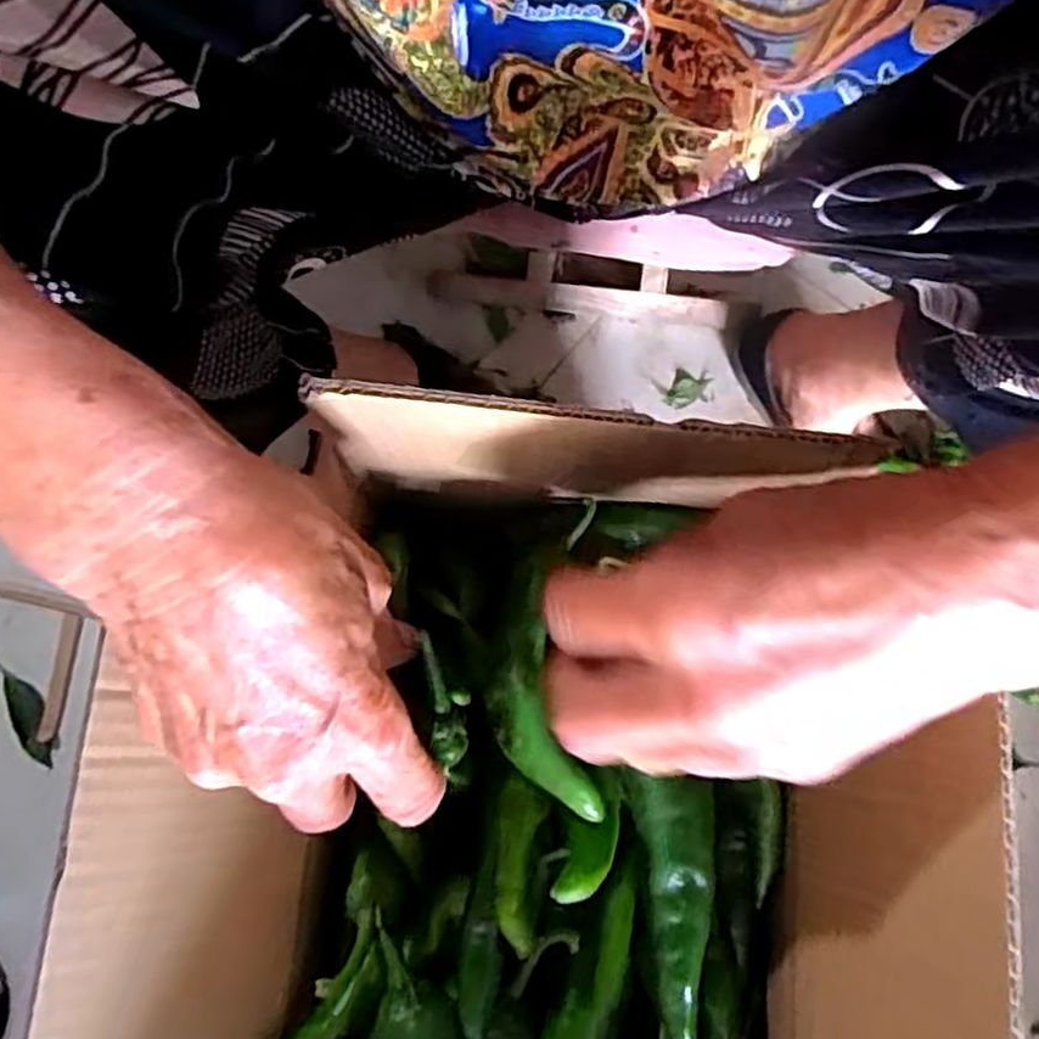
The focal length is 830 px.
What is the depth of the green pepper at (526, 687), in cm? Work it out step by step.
Edges: (533, 551), (588, 823)
Real span ~ 9.8 cm
Apparent span = sqrt((588 - 533)**2 + (823 - 551)**2) = 278 px
Distance = focal length * real span / apparent span = 830 * 9.8 / 278 = 29.3 cm
